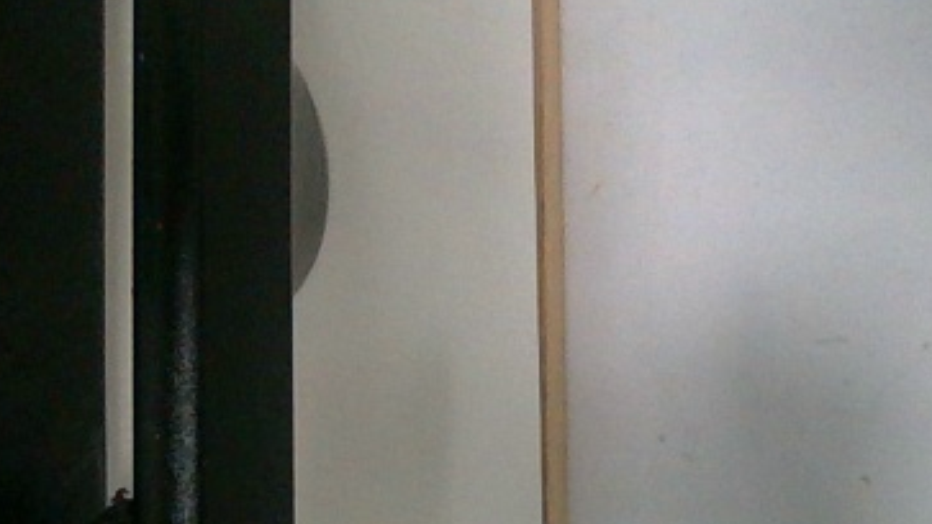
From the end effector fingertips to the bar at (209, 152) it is 5 centimetres.
